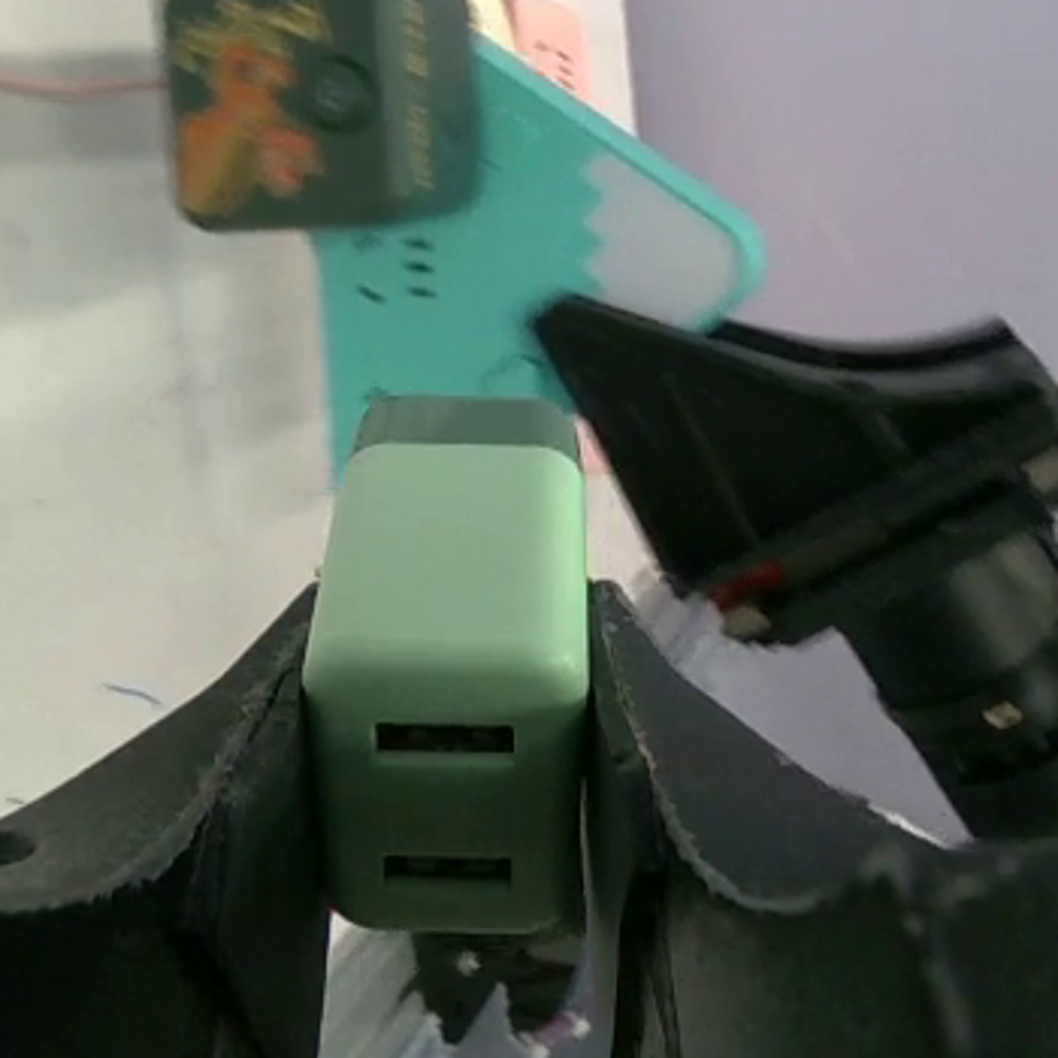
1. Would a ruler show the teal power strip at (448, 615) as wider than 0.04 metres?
No.
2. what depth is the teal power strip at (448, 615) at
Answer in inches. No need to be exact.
The depth of the teal power strip at (448, 615) is 4 inches.
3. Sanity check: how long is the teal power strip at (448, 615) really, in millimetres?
Measured end to end, the teal power strip at (448, 615) is approximately 55 millimetres.
